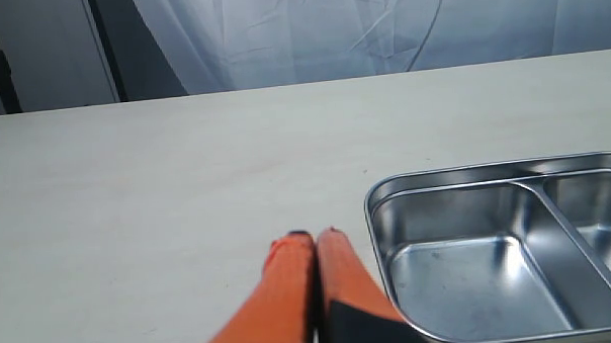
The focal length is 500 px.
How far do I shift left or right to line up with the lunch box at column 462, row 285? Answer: That's 10.8 cm to the right.
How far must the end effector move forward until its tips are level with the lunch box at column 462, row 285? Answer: That'd be 19.5 cm.
